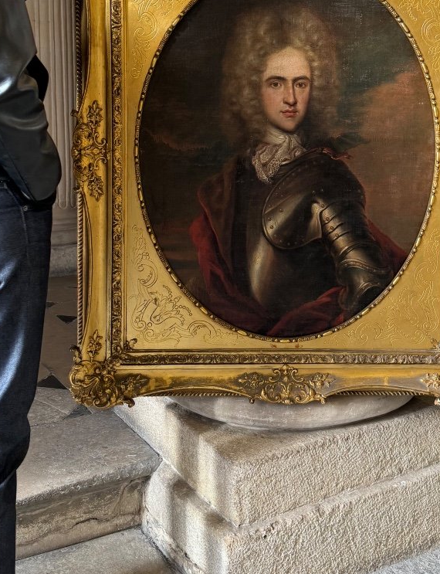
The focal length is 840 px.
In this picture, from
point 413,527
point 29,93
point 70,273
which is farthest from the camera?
point 70,273

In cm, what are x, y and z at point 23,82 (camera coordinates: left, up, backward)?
(39, 40, -165)

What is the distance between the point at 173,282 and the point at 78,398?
0.41 m

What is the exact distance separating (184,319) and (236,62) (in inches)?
28.2

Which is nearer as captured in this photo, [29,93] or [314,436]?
[29,93]

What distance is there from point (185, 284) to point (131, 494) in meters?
0.86

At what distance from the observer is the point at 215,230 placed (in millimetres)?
2330

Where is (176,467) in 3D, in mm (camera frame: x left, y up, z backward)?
(141, -582, -2722)

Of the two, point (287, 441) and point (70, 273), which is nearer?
point (287, 441)

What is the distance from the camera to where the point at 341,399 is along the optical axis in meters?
2.54

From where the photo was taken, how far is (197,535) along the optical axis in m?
2.49

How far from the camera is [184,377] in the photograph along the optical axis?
93.2 inches

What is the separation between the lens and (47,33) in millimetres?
6337

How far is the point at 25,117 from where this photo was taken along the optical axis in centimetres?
166

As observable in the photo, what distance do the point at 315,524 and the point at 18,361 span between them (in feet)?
3.71

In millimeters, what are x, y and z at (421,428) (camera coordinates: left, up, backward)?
(-650, -455, -2721)

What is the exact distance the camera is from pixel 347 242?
2.39 meters

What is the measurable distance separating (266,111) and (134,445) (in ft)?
4.23

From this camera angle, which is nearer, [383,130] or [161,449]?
[383,130]

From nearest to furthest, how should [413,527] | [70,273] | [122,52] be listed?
[122,52] < [413,527] < [70,273]

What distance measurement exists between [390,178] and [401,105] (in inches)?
8.0

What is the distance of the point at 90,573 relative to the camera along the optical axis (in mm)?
2570

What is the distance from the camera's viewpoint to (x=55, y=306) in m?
5.14
